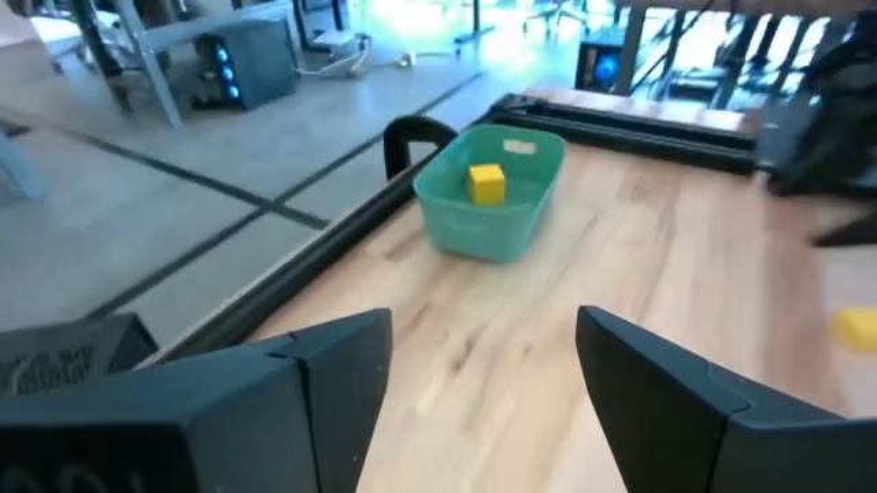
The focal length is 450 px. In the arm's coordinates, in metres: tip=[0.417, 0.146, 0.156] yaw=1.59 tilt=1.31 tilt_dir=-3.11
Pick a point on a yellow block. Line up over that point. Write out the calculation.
Yellow block: at (483, 181)
Where the gripper would land: below the image
Offset right in the image ≈ 0.023 m
Offset up in the image ≈ 0.313 m
Image right, in the arm's axes = (cos(yaw), sin(yaw)) = (cos(1.59), sin(1.59)) = (-0.019, 1.000)
Image up, in the arm's axes = (-sin(yaw), cos(yaw)) = (-1.000, -0.019)
Move = offset right * image right + offset up * image up = 0.023 * (-0.019, 1.000) + 0.313 * (-1.000, -0.019) = (-0.313, 0.017) m
New position = tip + move = (0.417, 0.146) + (-0.313, 0.017) = (0.104, 0.163) m
Length of the move = sqrt((-0.313)^2 + 0.017^2) = 0.313 m
Lined up before the move (within 0.02 m)? 0.313 >= 0.02, so no
